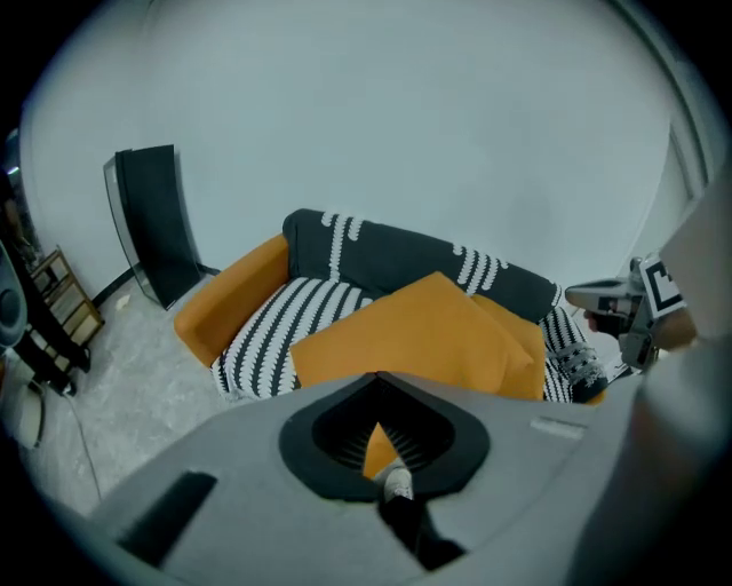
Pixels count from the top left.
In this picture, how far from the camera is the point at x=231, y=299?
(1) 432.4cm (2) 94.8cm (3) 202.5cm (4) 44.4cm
(4) 44.4cm
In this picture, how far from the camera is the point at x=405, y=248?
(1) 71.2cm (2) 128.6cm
(1) 71.2cm
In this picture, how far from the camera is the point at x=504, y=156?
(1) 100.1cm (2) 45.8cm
(2) 45.8cm
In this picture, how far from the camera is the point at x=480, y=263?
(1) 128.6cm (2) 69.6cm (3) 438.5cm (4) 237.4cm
(2) 69.6cm
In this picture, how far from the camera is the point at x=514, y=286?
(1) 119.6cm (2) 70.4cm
(2) 70.4cm
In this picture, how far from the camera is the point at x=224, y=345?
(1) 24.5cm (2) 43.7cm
(2) 43.7cm
